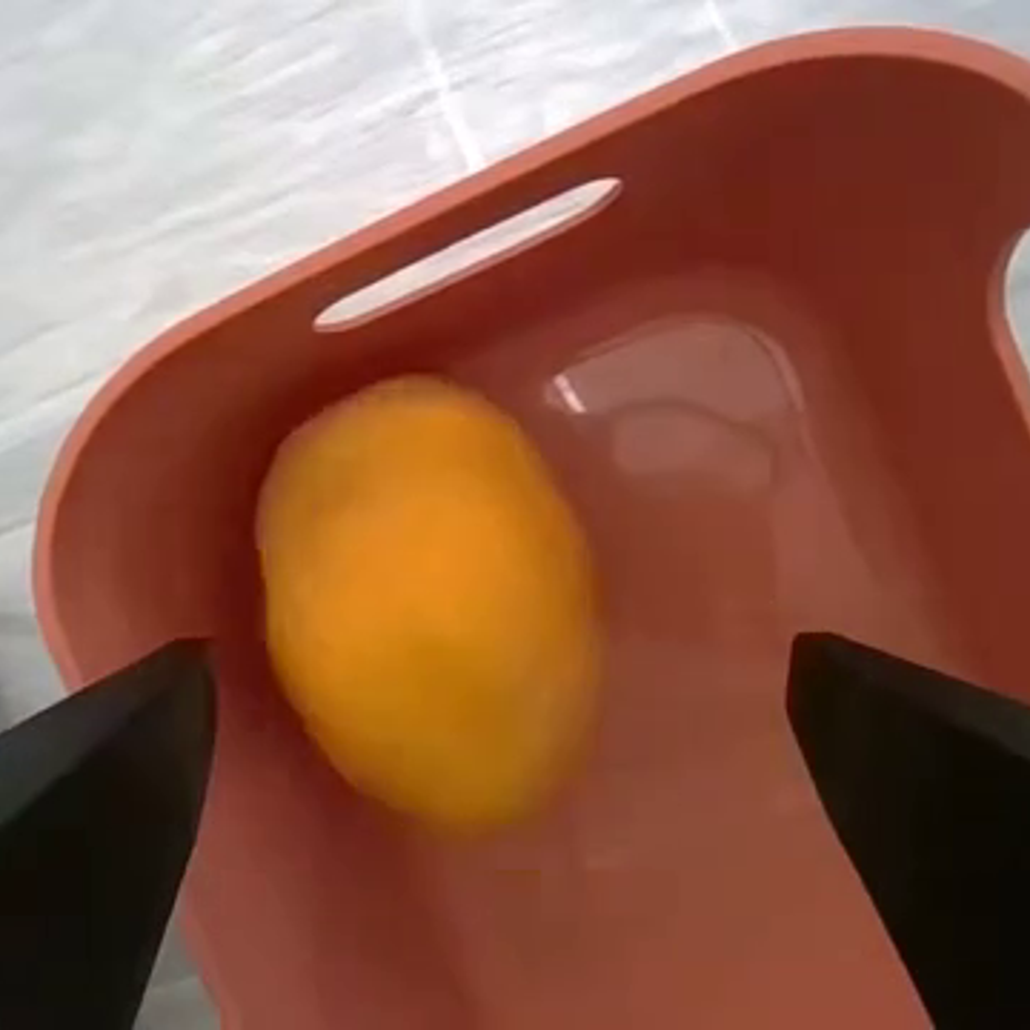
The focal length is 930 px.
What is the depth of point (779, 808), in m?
0.194
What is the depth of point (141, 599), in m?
0.142
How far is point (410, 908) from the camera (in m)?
0.188
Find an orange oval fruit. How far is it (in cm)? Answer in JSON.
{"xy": [427, 599], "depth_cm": 14.6}
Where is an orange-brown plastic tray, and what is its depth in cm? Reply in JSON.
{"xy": [977, 430], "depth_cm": 14.6}
